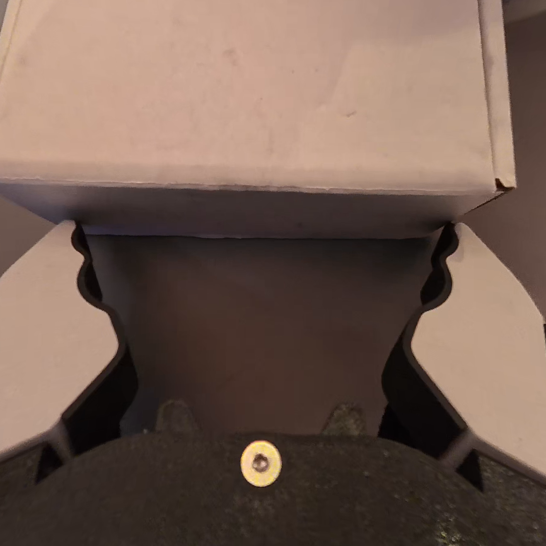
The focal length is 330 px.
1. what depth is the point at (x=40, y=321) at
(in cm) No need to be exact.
approximately 8 cm
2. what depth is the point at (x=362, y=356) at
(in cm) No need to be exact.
approximately 14 cm
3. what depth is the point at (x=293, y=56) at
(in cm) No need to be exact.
approximately 9 cm
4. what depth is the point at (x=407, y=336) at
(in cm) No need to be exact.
approximately 8 cm
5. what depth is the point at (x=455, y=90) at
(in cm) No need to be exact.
approximately 9 cm
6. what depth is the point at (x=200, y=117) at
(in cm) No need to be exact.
approximately 9 cm
